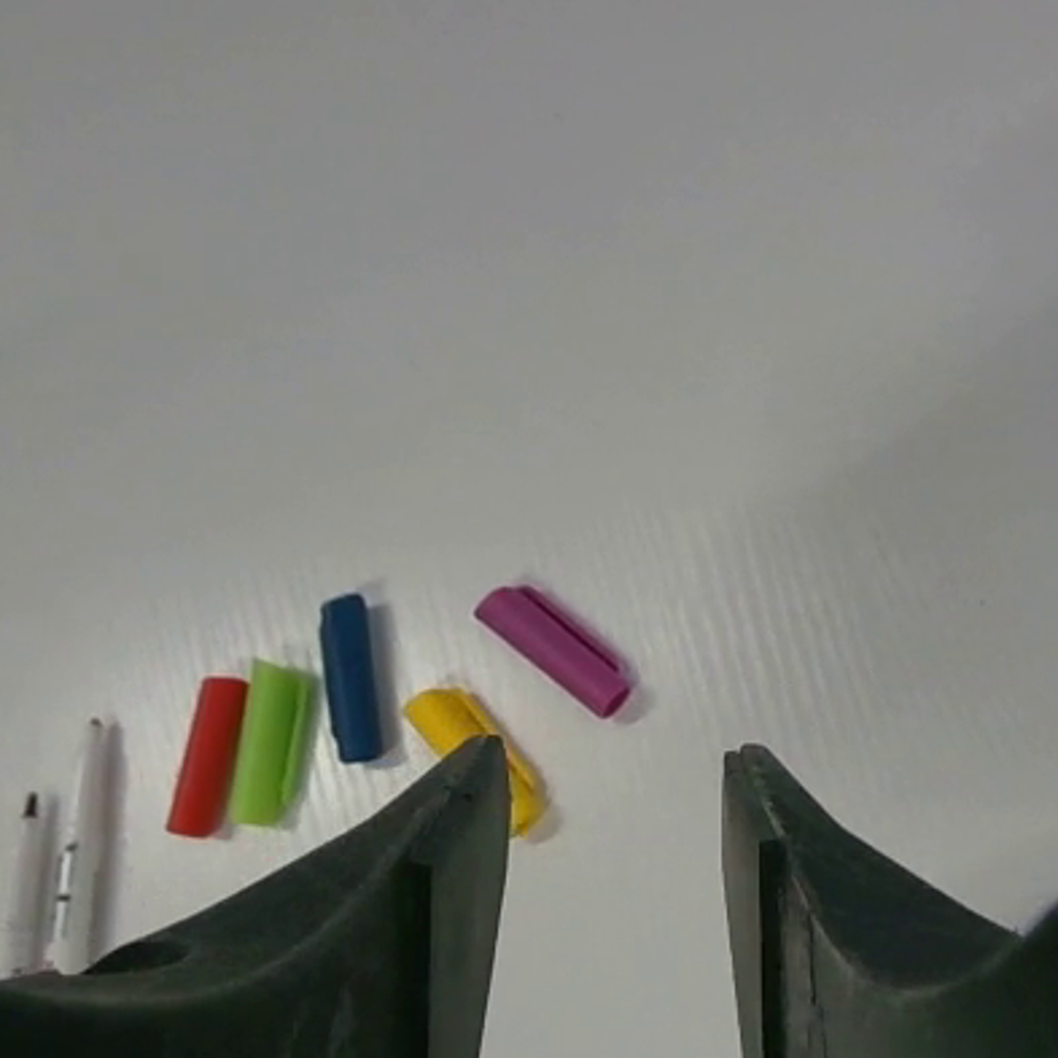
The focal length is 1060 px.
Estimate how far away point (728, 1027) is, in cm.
23.4
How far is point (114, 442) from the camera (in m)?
0.304
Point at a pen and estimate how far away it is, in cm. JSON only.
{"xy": [63, 938], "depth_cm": 26.9}
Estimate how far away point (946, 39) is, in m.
0.267
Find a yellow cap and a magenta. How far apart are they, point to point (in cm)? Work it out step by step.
Yellow cap: at (448, 714), depth ≈ 25.8 cm
Magenta: at (523, 615), depth ≈ 25.5 cm
Gap across the image ≈ 3.1 cm
Depth gap = 25.8 − 25.5 = 0.3 cm
Distance = √(gap across the image² + depth gap²) = √(3.1² + 0.3²) = 3.1 cm
